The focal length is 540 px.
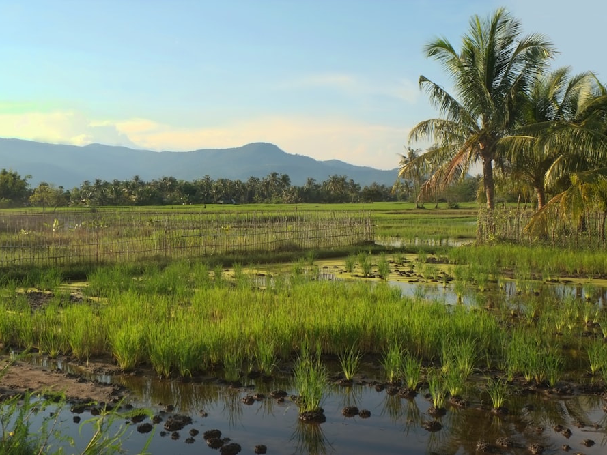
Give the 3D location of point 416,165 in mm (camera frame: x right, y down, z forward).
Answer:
(3577, -1971, 17121)

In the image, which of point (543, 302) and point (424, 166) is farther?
point (424, 166)

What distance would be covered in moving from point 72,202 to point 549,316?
52.0 m

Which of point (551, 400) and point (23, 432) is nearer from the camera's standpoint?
point (23, 432)

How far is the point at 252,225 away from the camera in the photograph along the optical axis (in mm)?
19198

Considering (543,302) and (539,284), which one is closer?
(543,302)

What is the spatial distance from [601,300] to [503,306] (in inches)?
84.9

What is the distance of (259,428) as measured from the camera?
14.0ft

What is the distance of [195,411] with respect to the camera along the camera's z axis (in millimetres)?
4583

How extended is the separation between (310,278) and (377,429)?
6179mm

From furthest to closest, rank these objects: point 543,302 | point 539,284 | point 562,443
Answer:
point 539,284 > point 543,302 > point 562,443

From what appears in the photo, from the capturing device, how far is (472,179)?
7325 cm

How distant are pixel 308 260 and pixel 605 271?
6764 millimetres

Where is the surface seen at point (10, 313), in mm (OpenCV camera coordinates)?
(-3759, 1104, 6951)

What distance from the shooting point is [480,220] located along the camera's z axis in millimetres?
16828

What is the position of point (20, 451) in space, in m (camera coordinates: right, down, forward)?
(-1.53, 1.21, 2.92)

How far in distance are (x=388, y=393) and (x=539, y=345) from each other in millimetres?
2007

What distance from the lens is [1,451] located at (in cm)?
263

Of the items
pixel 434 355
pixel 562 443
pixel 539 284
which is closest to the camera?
pixel 562 443

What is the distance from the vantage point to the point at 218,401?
4.77m

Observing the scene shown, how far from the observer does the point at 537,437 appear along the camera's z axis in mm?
4068

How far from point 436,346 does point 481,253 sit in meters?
8.80

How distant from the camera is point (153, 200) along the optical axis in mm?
54399
